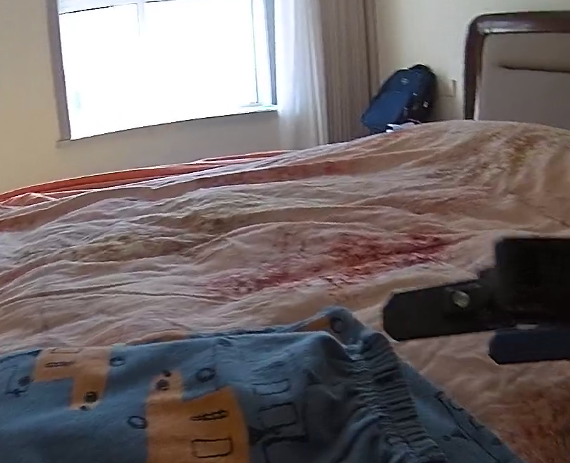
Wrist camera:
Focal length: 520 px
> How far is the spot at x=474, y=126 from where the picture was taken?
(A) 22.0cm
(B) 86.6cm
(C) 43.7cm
B
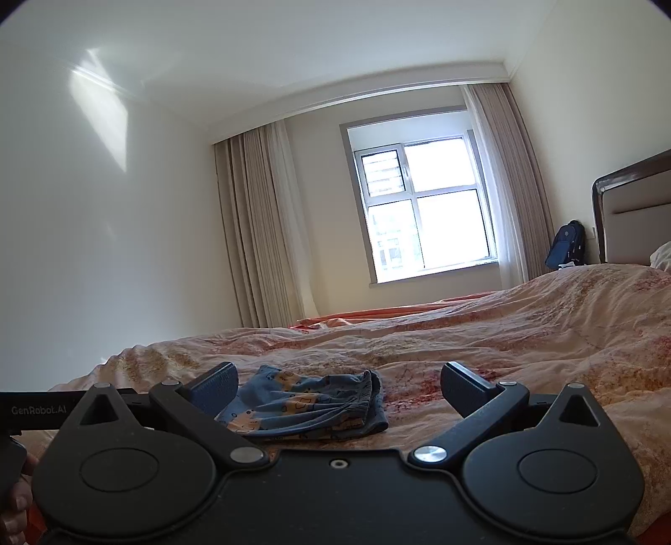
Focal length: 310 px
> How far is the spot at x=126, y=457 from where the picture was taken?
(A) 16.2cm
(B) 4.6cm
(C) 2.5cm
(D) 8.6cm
B
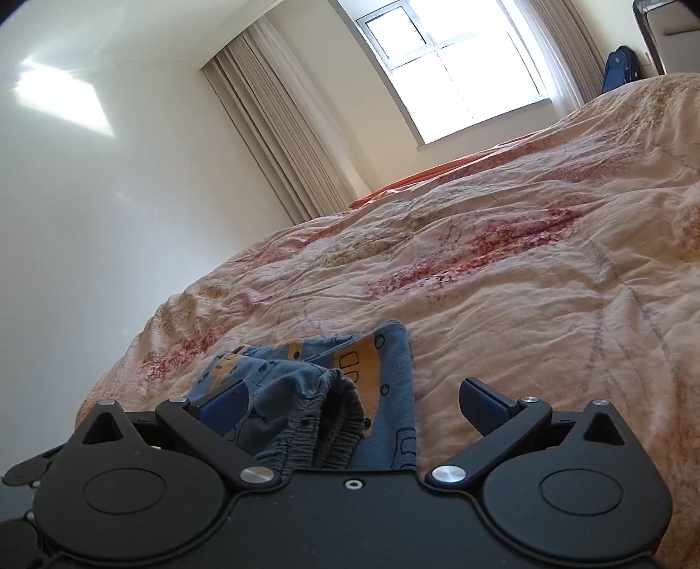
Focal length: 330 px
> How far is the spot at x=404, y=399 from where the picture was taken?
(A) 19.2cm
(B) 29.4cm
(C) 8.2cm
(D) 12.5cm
A
